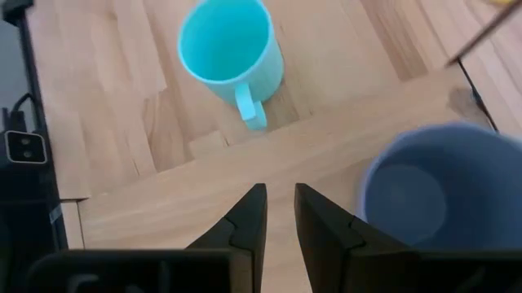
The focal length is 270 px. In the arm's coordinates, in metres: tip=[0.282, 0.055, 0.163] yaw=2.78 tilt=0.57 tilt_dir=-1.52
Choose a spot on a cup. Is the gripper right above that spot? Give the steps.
Cup: pixel (441, 194)
Spot straight below the gripper: (312, 191)
Offset right in the picture ≈ 0.102 m
Offset up in the picture ≈ -0.002 m
Picture right, in the arm's axes = (cos(yaw), sin(yaw)) = (cos(2.78), sin(2.78)) = (-0.935, 0.354)
Picture up, in the arm's axes = (-sin(yaw), cos(yaw)) = (-0.354, -0.935)
Move = offset right × picture right + offset up × picture up = 0.102 × (-0.935, 0.354) + (-0.002) × (-0.354, -0.935) = (-0.095, 0.038) m
New position = tip + move = (0.282, 0.055) + (-0.095, 0.038) = (0.187, 0.093) m
Distance to move = √((-0.095)² + 0.038²) = 0.102 m
Lined up (within 0.02 m)? 0.102 ≥ 0.02, so no
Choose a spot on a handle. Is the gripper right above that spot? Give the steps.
Handle: pixel (250, 113)
Spot straight below the gripper: (312, 191)
Offset right in the picture ≈ -0.044 m
Offset up in the picture ≈ 0.065 m
Picture right, in the arm's axes = (cos(yaw), sin(yaw)) = (cos(2.78), sin(2.78)) = (-0.935, 0.354)
Picture up, in the arm's axes = (-sin(yaw), cos(yaw)) = (-0.354, -0.935)
Move = offset right × picture right + offset up × picture up = -0.044 × (-0.935, 0.354) + 0.065 × (-0.354, -0.935) = (0.018, -0.076) m
New position = tip + move = (0.282, 0.055) + (0.018, -0.076) = (0.300, -0.021) m
Distance to move = √(0.018² + (-0.076)²) = 0.078 m
Lined up (within 0.02 m)? 0.078 ≥ 0.02, so no
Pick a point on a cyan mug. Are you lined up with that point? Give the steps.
Cyan mug: pixel (229, 52)
Spot straight below the gripper: (312, 191)
Offset right in the picture ≈ -0.080 m
Offset up in the picture ≈ 0.145 m
Picture right, in the arm's axes = (cos(yaw), sin(yaw)) = (cos(2.78), sin(2.78)) = (-0.935, 0.354)
Picture up, in the arm's axes = (-sin(yaw), cos(yaw)) = (-0.354, -0.935)
Move = offset right × picture right + offset up × picture up = -0.080 × (-0.935, 0.354) + 0.145 × (-0.354, -0.935) = (0.023, -0.164) m
New position = tip + move = (0.282, 0.055) + (0.023, -0.164) = (0.305, -0.109) m
Distance to move = √(0.023² + (-0.164)²) = 0.166 m
Lined up (within 0.02 m)? 0.166 ≥ 0.02, so no
